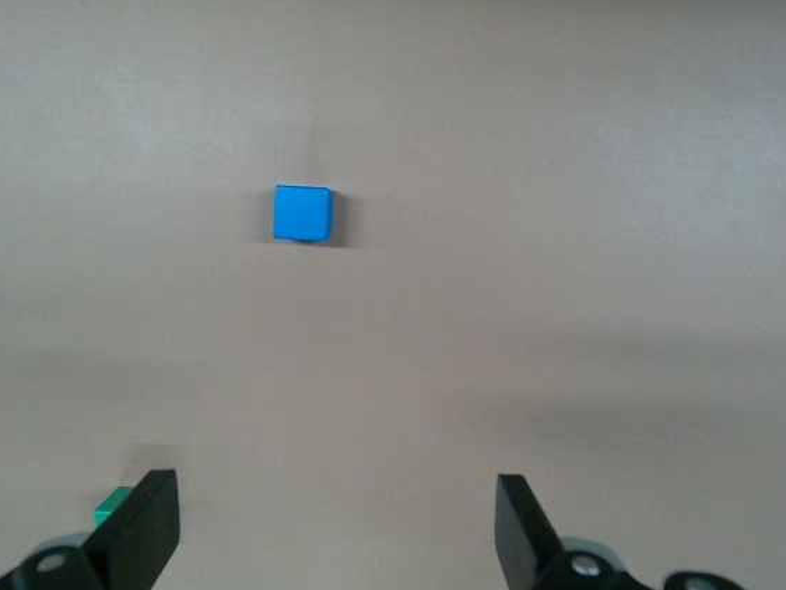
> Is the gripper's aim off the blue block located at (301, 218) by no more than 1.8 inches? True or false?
False.
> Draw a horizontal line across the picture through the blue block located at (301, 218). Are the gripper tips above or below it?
The gripper tips appear below the blue block located at (301, 218) in the picture.
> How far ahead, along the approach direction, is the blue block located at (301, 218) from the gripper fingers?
Estimated 34.1 centimeters.
